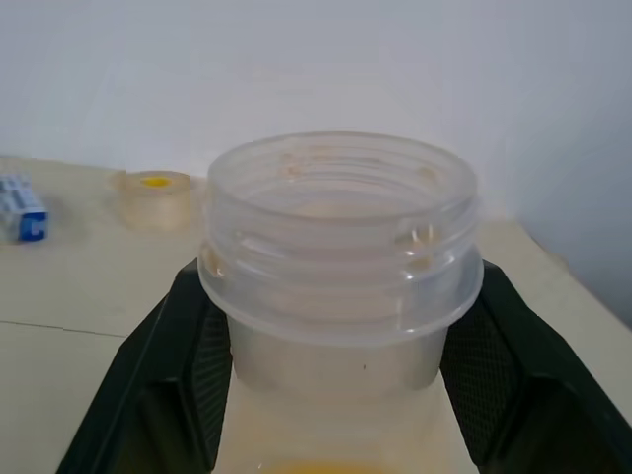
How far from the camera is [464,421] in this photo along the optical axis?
7.2cm

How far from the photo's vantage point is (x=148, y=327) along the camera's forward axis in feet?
0.209

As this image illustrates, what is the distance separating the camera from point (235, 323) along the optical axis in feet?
0.226

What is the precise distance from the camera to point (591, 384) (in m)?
0.060

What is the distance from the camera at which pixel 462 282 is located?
2.69 inches

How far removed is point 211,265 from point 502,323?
50 mm

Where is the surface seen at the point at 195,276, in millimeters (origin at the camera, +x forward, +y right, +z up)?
(75, -22, -8)

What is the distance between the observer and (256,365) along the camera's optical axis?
2.83 inches

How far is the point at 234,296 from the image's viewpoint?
6.6 cm

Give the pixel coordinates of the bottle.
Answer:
(341, 261)

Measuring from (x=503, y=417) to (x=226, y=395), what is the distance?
0.159 ft

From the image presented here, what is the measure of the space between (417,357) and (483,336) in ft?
0.039

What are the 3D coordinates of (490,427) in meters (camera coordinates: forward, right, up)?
(0.065, 0.030, -0.032)

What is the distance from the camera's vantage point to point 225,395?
7.2 centimetres

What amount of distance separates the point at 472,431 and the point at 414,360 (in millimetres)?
18
